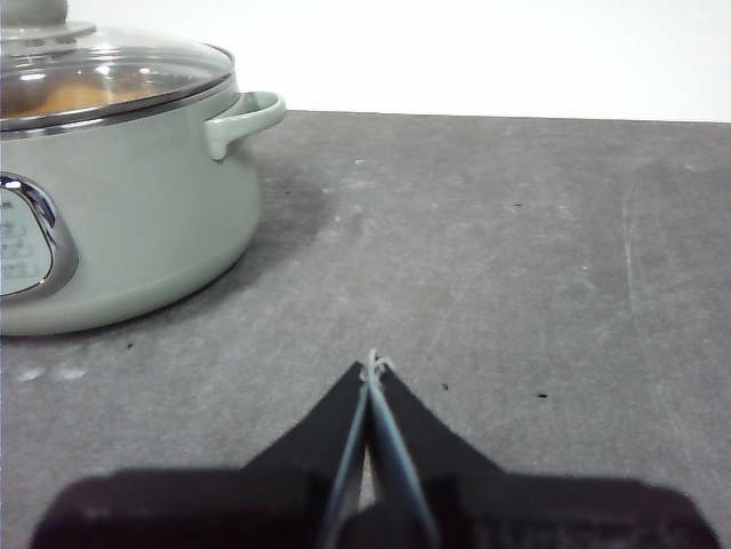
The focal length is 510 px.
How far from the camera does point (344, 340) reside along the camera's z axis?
32.4 cm

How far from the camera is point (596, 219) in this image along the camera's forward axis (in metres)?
0.453

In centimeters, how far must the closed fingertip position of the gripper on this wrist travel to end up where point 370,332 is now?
19.7

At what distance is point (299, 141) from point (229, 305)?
0.337 metres

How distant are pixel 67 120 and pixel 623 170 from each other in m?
0.502

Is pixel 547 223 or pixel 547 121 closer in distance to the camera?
pixel 547 223

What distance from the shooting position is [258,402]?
0.928ft

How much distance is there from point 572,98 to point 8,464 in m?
0.696

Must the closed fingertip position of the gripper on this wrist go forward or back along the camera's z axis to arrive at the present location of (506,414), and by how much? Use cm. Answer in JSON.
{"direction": "forward", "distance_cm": 13.8}

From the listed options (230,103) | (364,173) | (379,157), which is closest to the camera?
(230,103)

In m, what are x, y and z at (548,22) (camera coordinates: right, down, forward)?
(0.215, -0.310, 0.640)

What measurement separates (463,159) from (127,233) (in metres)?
0.390

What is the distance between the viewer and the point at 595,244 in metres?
0.417

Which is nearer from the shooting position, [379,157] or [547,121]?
[379,157]

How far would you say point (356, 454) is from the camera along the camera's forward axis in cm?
10.5

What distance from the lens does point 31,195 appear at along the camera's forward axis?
25.8 cm

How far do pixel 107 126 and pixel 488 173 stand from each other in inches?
14.96

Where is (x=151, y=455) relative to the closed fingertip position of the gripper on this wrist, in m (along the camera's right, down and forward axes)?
(-0.110, 0.064, 0.121)

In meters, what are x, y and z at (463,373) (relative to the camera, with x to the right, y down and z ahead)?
(0.051, 0.058, 0.298)

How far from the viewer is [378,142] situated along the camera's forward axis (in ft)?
2.064

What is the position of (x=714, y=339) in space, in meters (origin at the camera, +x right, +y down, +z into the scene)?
(0.209, 0.041, 0.318)

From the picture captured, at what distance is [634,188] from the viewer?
505 millimetres

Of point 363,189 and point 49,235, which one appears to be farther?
point 363,189

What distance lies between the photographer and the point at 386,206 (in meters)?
0.482

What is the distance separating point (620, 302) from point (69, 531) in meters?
0.358

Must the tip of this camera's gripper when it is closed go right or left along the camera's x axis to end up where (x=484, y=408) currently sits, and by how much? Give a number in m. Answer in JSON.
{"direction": "right", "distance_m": 0.059}

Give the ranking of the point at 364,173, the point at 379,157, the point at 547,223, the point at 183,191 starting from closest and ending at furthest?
1. the point at 183,191
2. the point at 547,223
3. the point at 364,173
4. the point at 379,157
